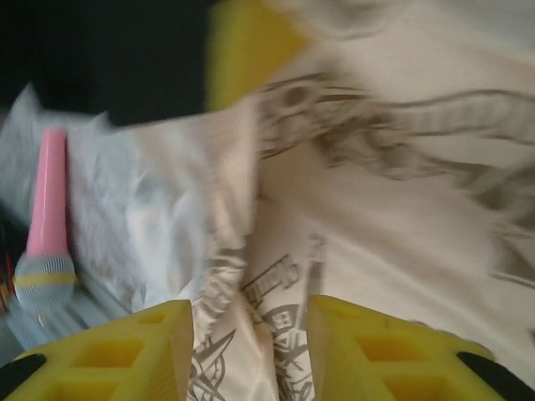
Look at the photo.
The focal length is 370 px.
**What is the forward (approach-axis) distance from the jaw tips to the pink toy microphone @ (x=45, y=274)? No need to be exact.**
0.19 metres

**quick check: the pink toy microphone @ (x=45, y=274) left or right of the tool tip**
Left

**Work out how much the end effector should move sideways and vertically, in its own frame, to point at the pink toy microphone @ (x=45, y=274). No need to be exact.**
0.18 metres left / 0.15 metres down

